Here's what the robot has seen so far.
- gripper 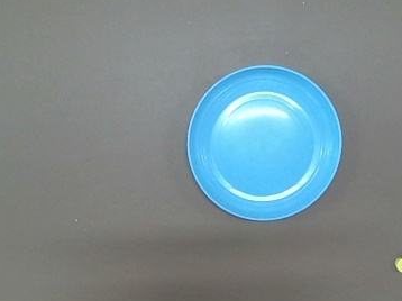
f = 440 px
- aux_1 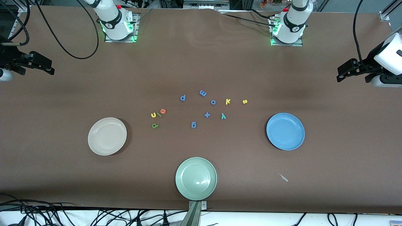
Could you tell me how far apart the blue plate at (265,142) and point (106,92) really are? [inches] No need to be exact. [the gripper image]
roughly 9 in

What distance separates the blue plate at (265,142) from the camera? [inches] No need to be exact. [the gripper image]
roughly 23 in

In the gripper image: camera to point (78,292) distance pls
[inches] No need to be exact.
roughly 23 in

